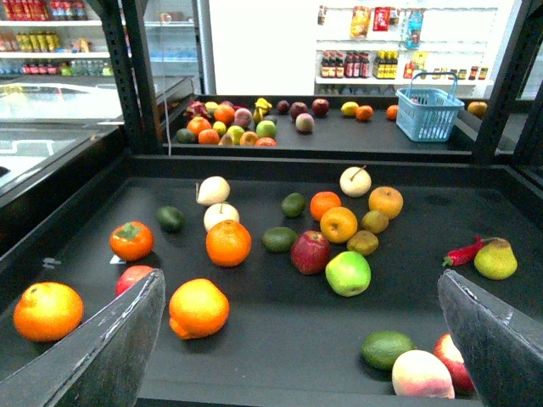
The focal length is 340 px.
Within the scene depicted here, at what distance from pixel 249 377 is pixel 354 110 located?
151.1cm

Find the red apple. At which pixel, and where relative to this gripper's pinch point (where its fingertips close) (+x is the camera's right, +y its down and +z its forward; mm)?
(310, 253), offset (71, 68, 574)

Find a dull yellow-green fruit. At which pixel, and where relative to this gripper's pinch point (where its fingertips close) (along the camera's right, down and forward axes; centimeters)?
(363,242), offset (19.5, 5.5, 64.1)

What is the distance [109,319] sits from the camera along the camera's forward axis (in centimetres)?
7.6

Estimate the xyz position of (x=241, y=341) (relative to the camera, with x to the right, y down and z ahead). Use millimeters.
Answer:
(-50, 226, 569)

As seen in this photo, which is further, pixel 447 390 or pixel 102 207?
pixel 102 207

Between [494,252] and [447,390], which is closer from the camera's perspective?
[447,390]

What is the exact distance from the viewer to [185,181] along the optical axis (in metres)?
1.058

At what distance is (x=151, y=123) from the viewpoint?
104.3cm

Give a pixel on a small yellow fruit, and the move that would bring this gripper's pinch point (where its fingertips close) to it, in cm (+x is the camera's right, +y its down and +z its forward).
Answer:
[349,108], offset (39.8, -53.6, 163.8)

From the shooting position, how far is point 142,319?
85 millimetres

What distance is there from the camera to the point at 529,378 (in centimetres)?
7.0

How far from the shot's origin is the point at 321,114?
1.751 meters

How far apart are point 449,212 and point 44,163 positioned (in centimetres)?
105.5

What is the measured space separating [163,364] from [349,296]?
348 millimetres

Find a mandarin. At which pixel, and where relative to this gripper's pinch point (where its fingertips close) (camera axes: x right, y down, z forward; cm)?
[324,205], offset (12.6, -2.8, 75.1)

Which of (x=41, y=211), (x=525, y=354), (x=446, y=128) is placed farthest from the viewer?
(x=446, y=128)

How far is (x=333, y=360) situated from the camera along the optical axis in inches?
21.18

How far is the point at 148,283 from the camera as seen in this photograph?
0.090 m

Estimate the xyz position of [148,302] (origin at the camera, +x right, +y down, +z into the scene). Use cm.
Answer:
(-3.2, 2.5, 8.8)
